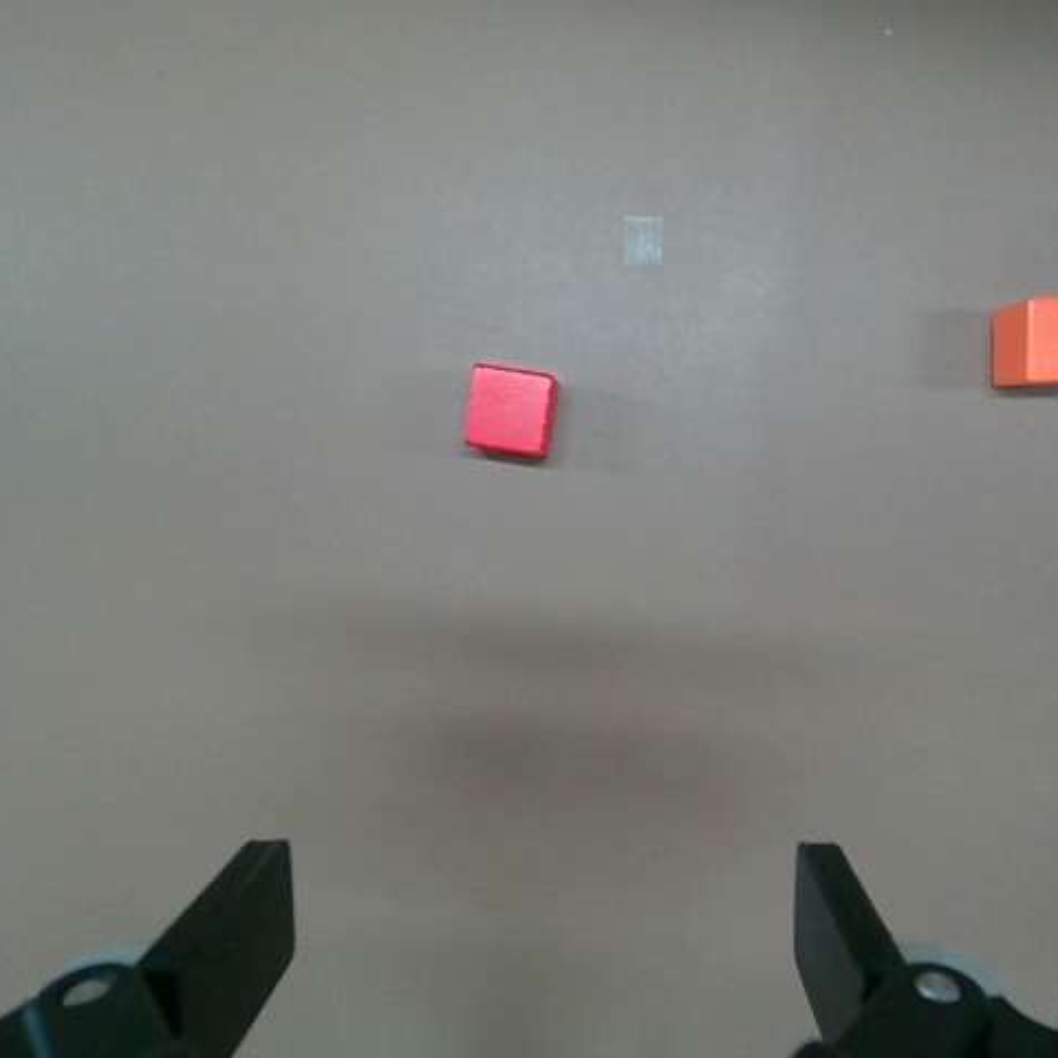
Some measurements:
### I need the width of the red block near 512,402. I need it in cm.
5.1 centimetres.

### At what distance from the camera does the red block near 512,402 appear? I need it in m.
0.503 metres.

